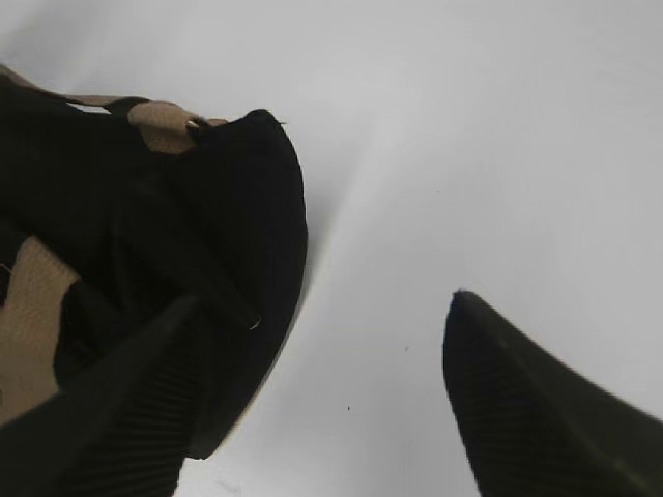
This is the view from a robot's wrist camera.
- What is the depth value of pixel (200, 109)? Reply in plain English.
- Around 413mm.
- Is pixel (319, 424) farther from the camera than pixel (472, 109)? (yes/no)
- No.
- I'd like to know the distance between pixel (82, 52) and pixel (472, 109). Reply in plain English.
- About 329mm.
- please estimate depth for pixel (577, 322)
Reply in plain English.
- I'd say 366mm.
